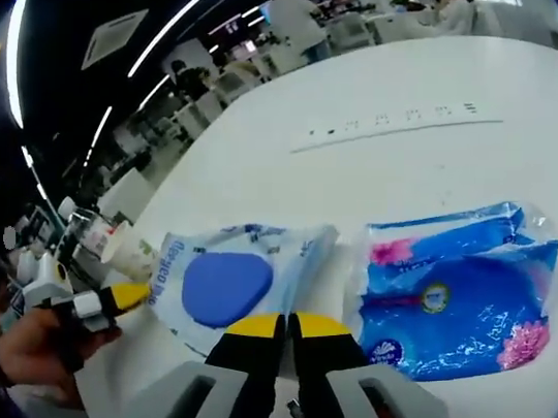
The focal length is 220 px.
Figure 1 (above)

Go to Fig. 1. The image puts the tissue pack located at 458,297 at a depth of 0.08 m.
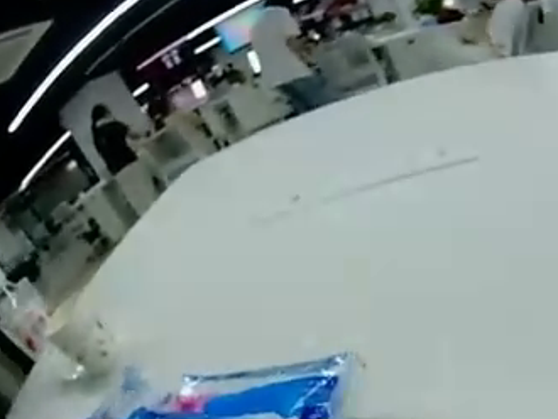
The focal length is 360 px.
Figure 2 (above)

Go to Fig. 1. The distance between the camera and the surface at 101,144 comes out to 3.59 m.
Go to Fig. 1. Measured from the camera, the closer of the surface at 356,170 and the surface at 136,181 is the surface at 356,170.
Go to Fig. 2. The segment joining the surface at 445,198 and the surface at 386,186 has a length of 0.09 m.
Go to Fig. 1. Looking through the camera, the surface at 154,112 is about 3.96 m away.
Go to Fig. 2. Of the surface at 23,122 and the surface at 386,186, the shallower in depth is the surface at 386,186.
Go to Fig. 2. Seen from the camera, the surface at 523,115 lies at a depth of 0.42 m.
